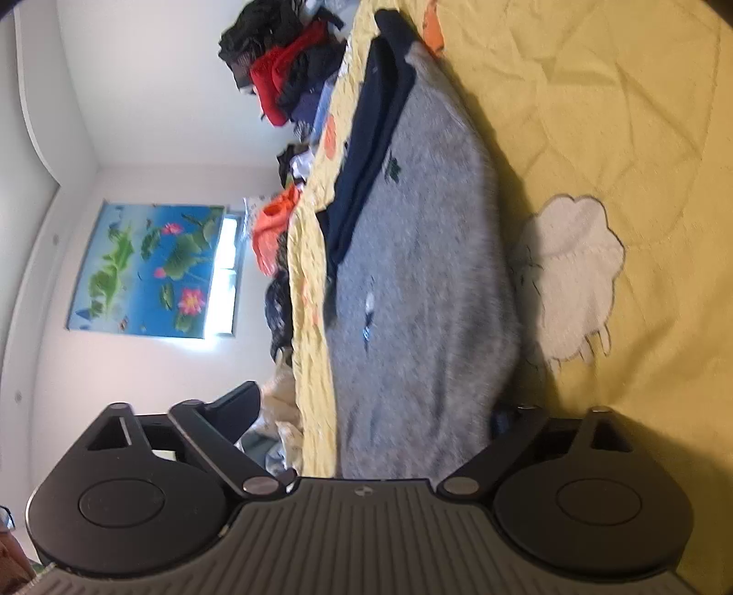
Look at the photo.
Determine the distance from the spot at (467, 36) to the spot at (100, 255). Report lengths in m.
3.15
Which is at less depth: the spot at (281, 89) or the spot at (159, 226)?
spot at (281, 89)
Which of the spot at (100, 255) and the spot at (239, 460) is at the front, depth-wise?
spot at (239, 460)
